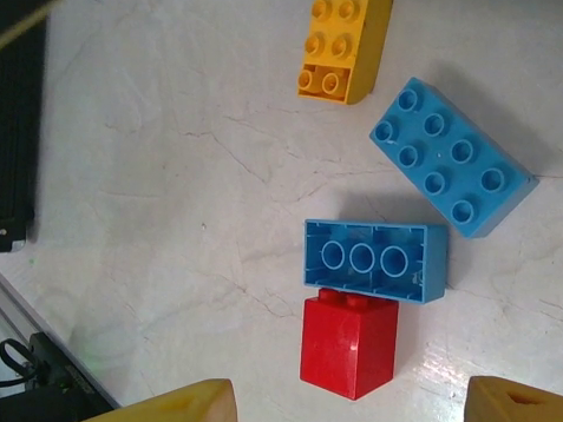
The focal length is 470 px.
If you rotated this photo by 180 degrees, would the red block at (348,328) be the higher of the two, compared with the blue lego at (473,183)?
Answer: yes
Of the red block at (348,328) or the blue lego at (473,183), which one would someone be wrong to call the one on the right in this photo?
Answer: the red block
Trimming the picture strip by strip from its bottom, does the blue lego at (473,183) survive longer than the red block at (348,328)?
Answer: yes
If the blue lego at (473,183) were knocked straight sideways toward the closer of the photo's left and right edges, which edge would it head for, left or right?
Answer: right
